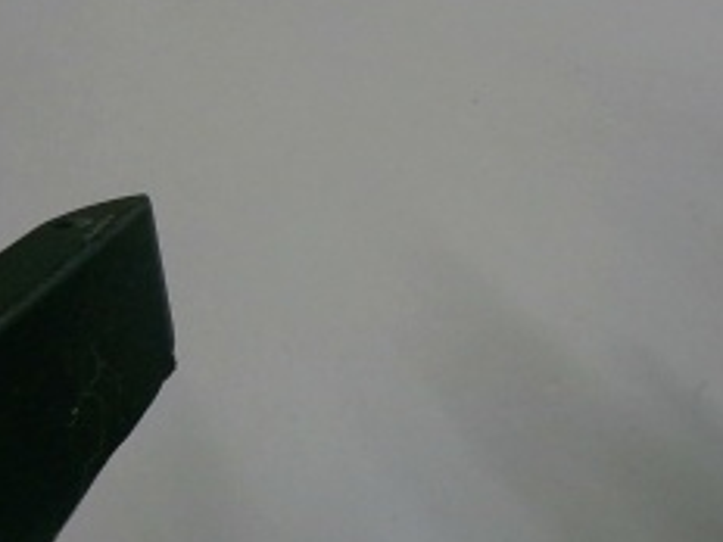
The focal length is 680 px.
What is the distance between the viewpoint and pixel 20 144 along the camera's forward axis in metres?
0.25

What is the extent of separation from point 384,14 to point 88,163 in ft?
0.36

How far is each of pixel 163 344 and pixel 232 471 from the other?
7.1 centimetres

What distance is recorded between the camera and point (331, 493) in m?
0.14

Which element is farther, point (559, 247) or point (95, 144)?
point (95, 144)

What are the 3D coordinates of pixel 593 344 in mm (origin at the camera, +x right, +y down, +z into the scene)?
(50, 16, 142)

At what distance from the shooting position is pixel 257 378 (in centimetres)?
16.5

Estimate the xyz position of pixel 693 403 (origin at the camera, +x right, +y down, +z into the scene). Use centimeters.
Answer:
(6.6, 2.6, 12.8)

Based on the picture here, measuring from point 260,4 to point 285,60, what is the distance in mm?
38

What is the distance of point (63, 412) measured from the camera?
0.240ft

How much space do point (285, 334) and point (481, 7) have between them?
125 mm

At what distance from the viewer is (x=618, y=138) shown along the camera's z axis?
0.17 m

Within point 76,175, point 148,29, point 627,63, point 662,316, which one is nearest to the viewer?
point 662,316

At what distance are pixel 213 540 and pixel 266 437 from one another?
2.2cm

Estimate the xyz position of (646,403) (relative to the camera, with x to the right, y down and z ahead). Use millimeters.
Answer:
(57, 27, 131)

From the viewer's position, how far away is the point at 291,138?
207 mm

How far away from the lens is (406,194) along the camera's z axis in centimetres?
18.1

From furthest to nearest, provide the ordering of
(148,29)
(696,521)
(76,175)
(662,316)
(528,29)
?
(148,29), (76,175), (528,29), (662,316), (696,521)

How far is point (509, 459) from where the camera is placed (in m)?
0.14

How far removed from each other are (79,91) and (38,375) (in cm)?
21.1

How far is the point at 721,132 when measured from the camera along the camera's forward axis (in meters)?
0.16

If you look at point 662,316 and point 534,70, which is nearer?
point 662,316
